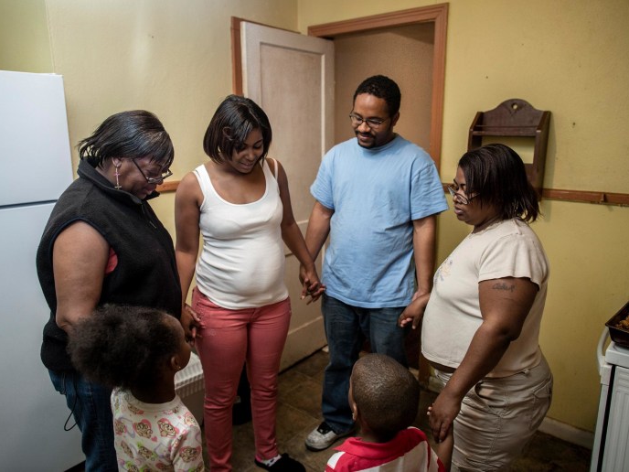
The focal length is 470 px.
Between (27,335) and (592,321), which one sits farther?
(592,321)

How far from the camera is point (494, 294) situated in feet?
3.74

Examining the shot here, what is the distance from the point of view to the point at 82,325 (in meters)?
1.04

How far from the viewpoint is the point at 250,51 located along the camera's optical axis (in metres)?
2.38

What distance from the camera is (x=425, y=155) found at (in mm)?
1831

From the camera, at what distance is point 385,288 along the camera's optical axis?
1875 millimetres

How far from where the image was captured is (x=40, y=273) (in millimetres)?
1129

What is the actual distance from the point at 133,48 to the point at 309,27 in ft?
3.77

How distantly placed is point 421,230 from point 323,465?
1119 mm

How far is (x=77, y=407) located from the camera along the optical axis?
1.24m

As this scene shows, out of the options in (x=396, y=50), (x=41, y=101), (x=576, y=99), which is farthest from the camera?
(x=396, y=50)

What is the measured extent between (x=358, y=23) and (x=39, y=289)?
202 centimetres

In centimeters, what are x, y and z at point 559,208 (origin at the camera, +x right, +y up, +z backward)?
(110, 13, -209)

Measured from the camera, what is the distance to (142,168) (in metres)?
1.22

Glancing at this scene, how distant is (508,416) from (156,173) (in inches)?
44.8

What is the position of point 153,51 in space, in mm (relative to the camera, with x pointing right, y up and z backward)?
(-712, 814, -2095)

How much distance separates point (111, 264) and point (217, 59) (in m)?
1.54

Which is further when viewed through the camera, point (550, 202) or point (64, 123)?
point (550, 202)

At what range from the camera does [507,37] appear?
6.94ft

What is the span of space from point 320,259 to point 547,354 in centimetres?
140

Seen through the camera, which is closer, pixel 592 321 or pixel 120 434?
pixel 120 434

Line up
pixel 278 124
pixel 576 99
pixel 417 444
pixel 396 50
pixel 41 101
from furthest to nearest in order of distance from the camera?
pixel 396 50 → pixel 278 124 → pixel 576 99 → pixel 41 101 → pixel 417 444

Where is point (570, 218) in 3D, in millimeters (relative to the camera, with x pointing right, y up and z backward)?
(1139, 79, -2076)
